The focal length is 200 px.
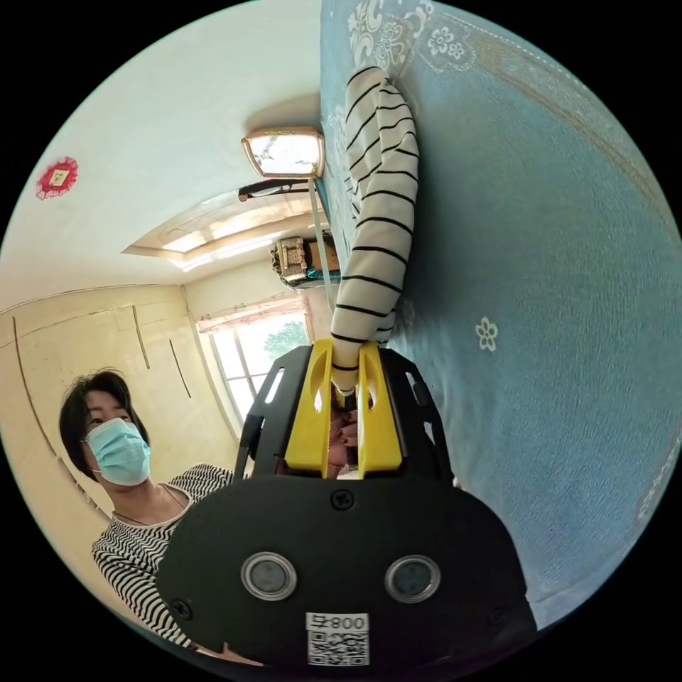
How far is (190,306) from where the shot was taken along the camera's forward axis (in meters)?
3.126

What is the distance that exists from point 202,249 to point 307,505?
9.176 ft

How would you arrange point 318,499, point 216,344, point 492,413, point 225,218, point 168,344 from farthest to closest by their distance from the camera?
point 216,344, point 168,344, point 225,218, point 492,413, point 318,499

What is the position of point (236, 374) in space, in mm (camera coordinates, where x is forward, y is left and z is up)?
(3821, 2154, -582)

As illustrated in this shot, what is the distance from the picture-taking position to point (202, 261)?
7.125 feet

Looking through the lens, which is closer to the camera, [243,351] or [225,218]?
[225,218]

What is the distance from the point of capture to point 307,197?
1443 millimetres

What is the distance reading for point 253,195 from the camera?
3.451ft

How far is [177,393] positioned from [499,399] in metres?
3.831

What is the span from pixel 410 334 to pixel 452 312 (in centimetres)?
10.6

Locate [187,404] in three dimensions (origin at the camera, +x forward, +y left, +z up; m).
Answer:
(2.785, 2.649, -1.003)

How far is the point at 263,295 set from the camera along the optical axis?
10.407ft

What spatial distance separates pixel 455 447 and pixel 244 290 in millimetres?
3601

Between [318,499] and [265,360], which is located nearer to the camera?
[318,499]

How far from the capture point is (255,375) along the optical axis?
12.645 feet

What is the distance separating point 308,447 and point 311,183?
1.271 metres

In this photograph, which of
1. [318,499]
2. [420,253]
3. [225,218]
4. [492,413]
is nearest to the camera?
[318,499]

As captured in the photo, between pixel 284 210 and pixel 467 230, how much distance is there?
6.853 feet

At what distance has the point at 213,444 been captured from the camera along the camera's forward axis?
10.415 feet

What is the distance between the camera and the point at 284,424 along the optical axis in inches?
2.78

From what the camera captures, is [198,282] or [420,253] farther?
[198,282]

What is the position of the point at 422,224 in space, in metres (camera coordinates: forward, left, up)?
(0.158, -0.077, 0.115)

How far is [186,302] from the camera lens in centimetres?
309.2
